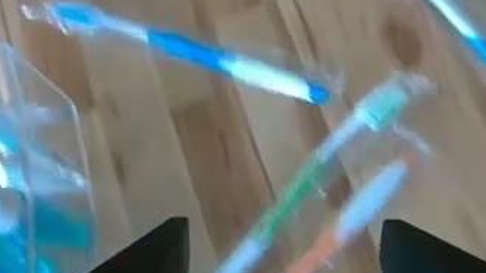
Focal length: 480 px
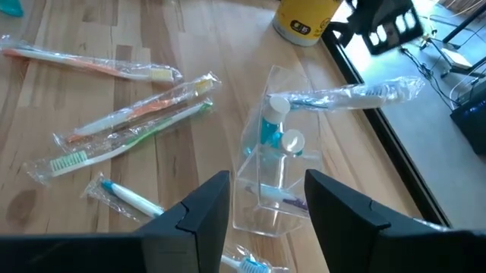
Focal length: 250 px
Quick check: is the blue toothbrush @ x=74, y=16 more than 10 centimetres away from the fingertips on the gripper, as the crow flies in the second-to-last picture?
yes
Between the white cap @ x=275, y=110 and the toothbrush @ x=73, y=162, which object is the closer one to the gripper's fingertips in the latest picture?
the white cap
